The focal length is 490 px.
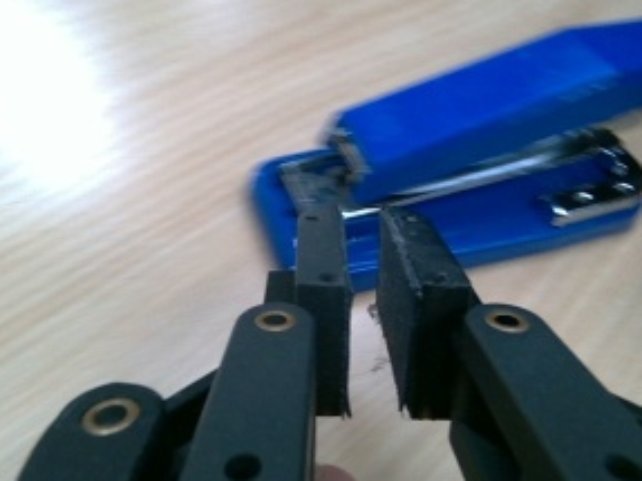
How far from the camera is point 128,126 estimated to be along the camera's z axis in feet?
0.557

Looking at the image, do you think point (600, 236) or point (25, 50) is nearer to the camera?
point (600, 236)

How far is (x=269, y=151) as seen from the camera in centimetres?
17.2

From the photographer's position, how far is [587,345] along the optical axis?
0.140m

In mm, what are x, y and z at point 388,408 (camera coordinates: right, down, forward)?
(16, 41, 120)

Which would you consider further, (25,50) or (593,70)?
(25,50)

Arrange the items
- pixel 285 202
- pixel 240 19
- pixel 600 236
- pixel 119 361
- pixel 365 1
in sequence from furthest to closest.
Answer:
1. pixel 365 1
2. pixel 240 19
3. pixel 600 236
4. pixel 285 202
5. pixel 119 361

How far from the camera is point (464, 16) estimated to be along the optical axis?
0.257 metres

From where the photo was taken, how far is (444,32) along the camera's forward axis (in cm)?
24.4

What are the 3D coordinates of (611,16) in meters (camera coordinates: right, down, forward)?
(0.168, -0.130, 0.282)

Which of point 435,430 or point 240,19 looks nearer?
point 435,430

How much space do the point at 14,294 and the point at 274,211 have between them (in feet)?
0.235

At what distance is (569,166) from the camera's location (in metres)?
0.167

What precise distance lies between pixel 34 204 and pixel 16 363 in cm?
5.1

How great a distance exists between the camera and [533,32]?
256mm

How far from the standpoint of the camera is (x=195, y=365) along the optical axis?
119 millimetres

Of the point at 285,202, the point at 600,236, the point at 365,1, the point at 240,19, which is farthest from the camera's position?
the point at 365,1

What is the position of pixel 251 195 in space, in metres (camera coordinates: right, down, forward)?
(-0.021, -0.014, 0.148)

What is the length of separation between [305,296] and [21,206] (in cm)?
11.9

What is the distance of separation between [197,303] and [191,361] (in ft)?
0.055

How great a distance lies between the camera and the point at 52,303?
4.90 inches

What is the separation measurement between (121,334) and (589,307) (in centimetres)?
13.5

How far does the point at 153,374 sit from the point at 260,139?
92 millimetres
